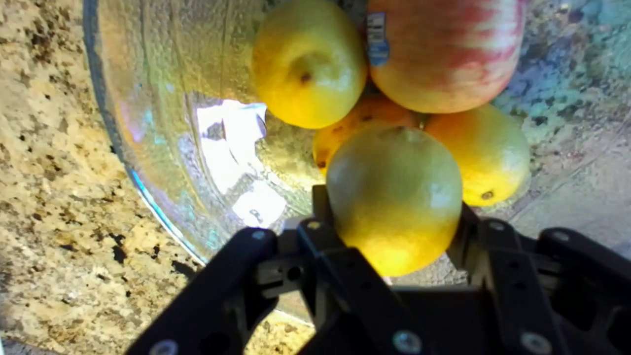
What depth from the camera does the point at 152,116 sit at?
0.178 meters

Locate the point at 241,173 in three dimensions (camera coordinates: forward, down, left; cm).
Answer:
(24.2, -0.3, 5.1)

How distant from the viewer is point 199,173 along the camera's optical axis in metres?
0.208

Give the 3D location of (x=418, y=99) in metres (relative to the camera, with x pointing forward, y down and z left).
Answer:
(0.173, -0.038, -0.048)

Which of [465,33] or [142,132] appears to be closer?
[465,33]

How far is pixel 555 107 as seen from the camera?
23.9cm

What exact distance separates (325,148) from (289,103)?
0.041m

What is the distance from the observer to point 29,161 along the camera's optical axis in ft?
0.996

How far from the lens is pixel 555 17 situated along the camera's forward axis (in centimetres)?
21.5

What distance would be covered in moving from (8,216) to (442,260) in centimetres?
38.9

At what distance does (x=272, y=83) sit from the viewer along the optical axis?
0.173 metres

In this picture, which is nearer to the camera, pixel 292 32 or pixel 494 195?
pixel 292 32

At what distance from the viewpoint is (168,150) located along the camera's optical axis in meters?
0.189

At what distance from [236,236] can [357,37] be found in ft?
0.391

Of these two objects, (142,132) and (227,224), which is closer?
(142,132)

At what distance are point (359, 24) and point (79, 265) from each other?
13.64 inches

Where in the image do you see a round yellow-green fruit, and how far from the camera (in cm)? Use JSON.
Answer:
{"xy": [395, 197], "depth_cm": 12.6}

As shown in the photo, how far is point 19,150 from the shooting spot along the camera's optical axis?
29.9 cm

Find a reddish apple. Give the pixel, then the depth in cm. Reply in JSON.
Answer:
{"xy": [443, 59], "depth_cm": 15.2}
